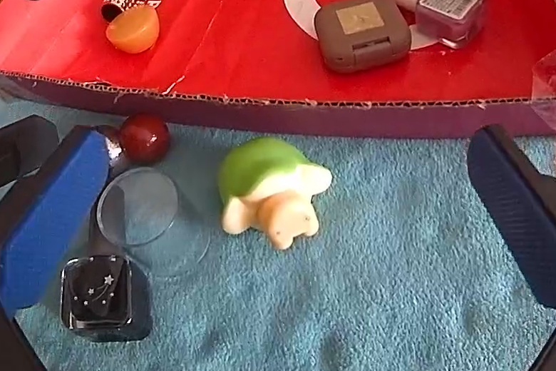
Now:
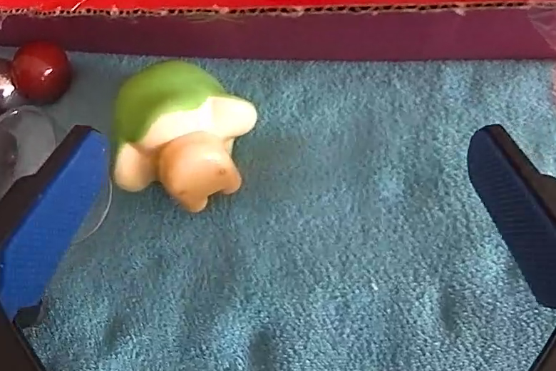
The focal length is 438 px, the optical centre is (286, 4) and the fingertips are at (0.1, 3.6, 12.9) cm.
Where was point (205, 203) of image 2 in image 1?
[290, 243]
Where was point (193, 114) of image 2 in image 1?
[287, 177]
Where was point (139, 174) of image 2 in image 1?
[242, 221]
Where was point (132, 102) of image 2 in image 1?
[240, 167]
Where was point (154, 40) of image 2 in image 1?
[243, 118]
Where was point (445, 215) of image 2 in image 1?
[468, 252]
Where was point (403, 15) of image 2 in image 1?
[442, 109]
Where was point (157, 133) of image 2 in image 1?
[260, 190]
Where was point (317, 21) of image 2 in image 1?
[380, 112]
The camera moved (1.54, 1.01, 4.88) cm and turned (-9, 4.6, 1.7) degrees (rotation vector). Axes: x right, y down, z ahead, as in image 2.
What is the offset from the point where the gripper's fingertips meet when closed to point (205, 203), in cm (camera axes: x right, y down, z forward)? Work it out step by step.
Same point in image 1: (290, 243)
Lens distortion: too large to triangulate
Depth by eye: about 11.8 cm
Right of the camera: about -2.4 cm
Down from the camera: about 5.9 cm
Offset = (right, down, depth) - fingertips = (-2.4, 5.9, 11.8) - (0.1, 3.6, 12.9) = (-2.5, 2.3, -1.1) cm
If I closed now, would that point be between the fingertips? no
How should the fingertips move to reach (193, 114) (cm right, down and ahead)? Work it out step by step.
Same point in image 1: (287, 177)
Lens distortion: too large to triangulate
Depth by eye: about 11.8 cm
Right of the camera: about -2.6 cm
Down from the camera: about 3.1 cm
Offset = (right, down, depth) - fingertips = (-2.6, 3.1, 11.8) - (0.1, 3.6, 12.9) = (-2.7, -0.5, -1.1) cm
If I closed now, would that point be between the fingertips? maybe
